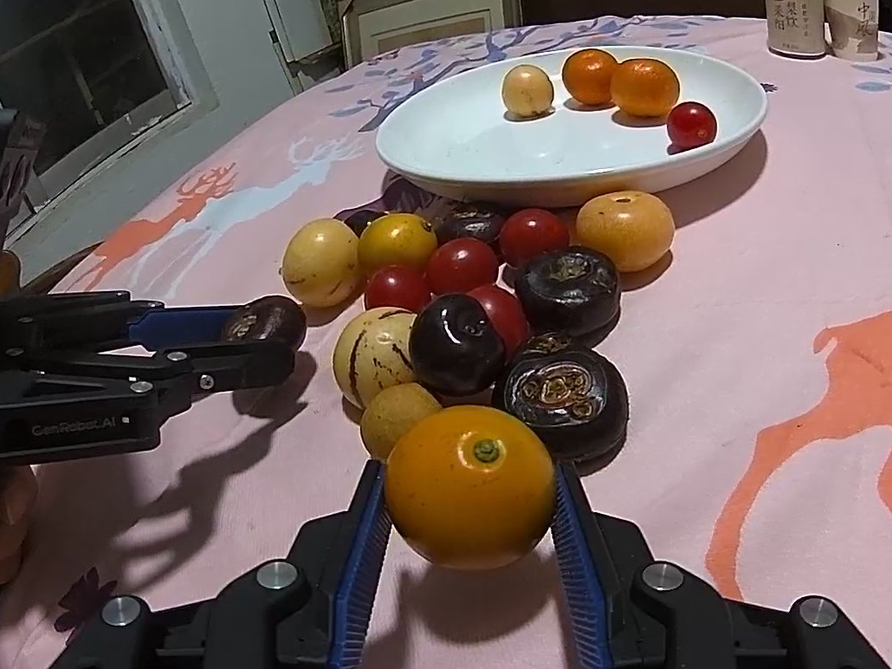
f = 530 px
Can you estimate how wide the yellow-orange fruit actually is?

3.5 centimeters.

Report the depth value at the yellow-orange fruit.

9.6 centimeters.

